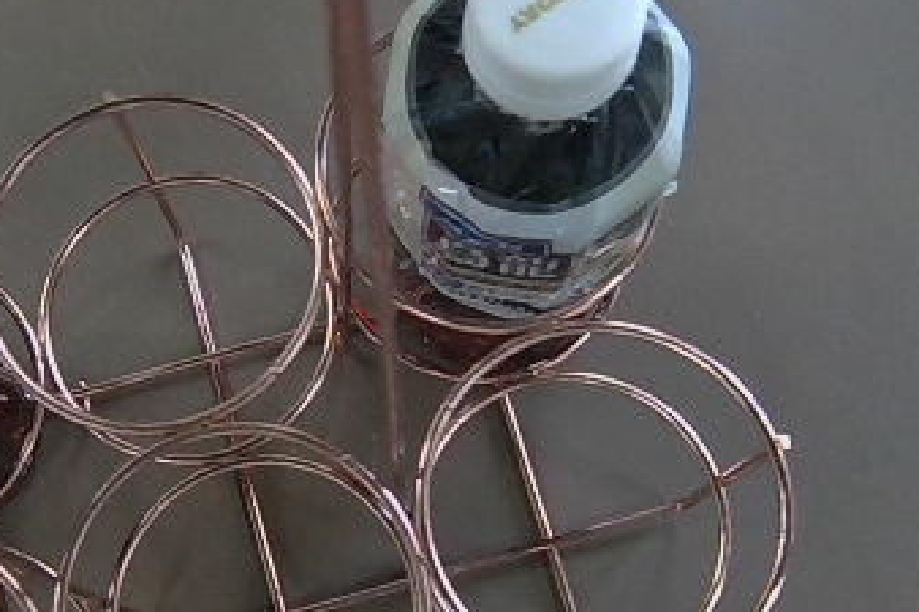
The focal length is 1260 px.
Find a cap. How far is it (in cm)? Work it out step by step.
Location: (553, 28)
Opposite edges: (466, 5), (643, 30)
Size in pixels = √((643 − 466)² + (30 − 5)²) = 179 px
True size ≈ 3.0 cm
Depth = focal length × true size ÷ size in pixels = 1260 × 3.0 ÷ 179 = 21.1 cm
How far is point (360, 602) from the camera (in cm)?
39.9
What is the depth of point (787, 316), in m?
0.42
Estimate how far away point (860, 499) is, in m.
0.40
